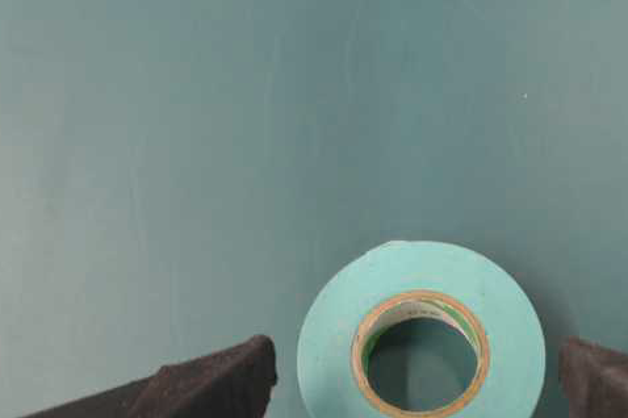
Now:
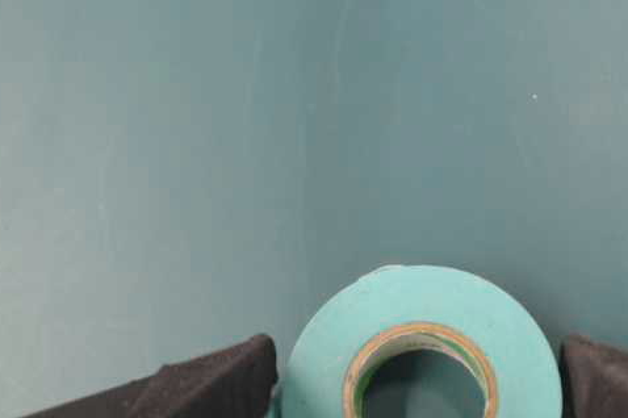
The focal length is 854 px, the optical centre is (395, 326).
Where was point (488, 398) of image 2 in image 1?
[480, 357]
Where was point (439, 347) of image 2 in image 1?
[438, 315]
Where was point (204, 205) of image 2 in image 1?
[228, 187]
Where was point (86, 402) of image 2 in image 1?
on the gripper
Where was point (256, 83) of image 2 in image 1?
[277, 79]
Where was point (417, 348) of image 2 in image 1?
[417, 316]
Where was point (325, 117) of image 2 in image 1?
[338, 111]
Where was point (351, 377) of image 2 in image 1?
[359, 338]
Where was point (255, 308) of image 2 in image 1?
[273, 278]
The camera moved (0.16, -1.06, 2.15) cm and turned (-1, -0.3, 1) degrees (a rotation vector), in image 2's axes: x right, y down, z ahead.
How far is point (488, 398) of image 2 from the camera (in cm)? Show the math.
In image 1: (480, 357)
Lens distortion: small
With the camera's turn undone = (480, 357) rotated by (1, 0.3, -1) degrees = (485, 341)
Disparity in y = 341 − 398 = -57 px
Pixels from centre = 341 − 326 = 15 px
Depth = (focal length × move down − pixels from centre × move ahead) ÷ disparity = (854 × (-1.06) − 15 × 2.15) ÷ (-57) = (-905.24 − 32.25) ÷ (-57) = -937.49 ÷ (-57) = 16.4 cm
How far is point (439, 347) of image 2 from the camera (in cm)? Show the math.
In image 1: (438, 315)
Lens distortion: small
With the camera's turn undone = (438, 315) rotated by (1, 0.3, -1) degrees = (442, 299)
Disparity in y = 299 − 347 = -48 px
Pixels from centre = 299 − 326 = -27 px
Depth = (focal length × move down − pixels from centre × move ahead) ÷ disparity = (854 × (-1.06) − (-27) × 2.15) ÷ (-48) = (-905.24 − (-58.05)) ÷ (-48) = -847.19 ÷ (-48) = 17.6 cm
